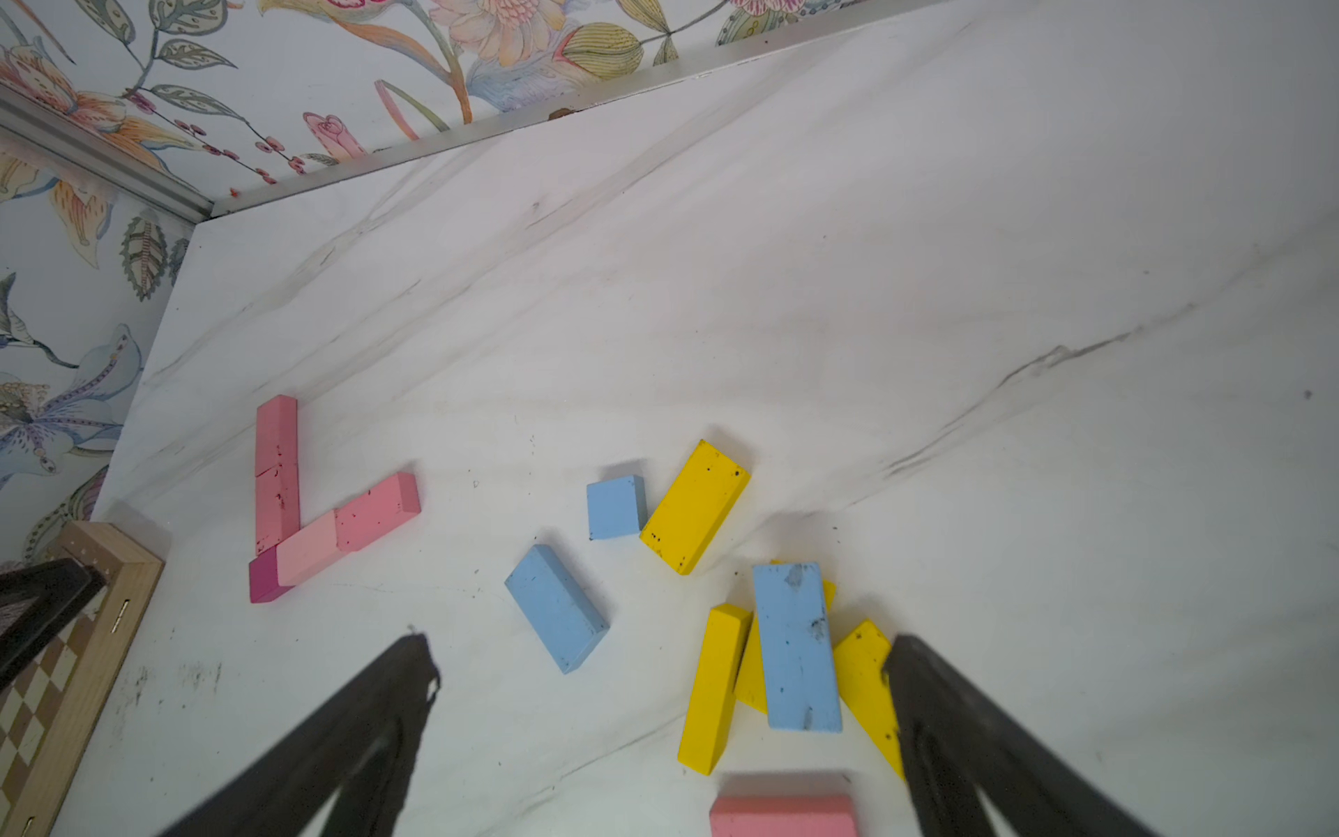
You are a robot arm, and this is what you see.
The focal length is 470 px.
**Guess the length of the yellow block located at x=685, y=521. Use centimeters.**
6.0 centimeters.

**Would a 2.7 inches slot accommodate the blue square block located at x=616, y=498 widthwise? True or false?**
True.

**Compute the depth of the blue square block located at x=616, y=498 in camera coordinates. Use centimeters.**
Somewhere near 26.2 centimeters.

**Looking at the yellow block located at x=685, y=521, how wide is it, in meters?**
About 0.031 meters.

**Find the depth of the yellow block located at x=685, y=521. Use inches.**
Around 9.6 inches.

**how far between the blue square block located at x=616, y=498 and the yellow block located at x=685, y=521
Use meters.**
roughly 0.043 meters

